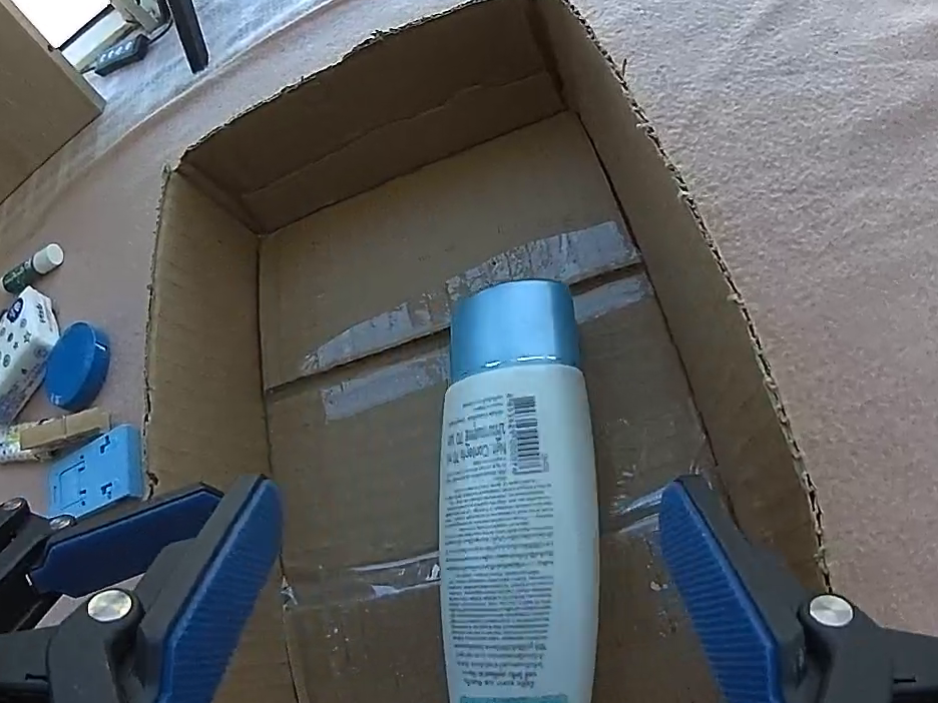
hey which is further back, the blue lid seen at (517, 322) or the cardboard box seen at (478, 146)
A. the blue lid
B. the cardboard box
B

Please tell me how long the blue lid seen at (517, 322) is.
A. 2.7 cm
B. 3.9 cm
B

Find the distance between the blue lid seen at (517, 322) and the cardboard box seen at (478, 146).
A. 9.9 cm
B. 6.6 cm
A

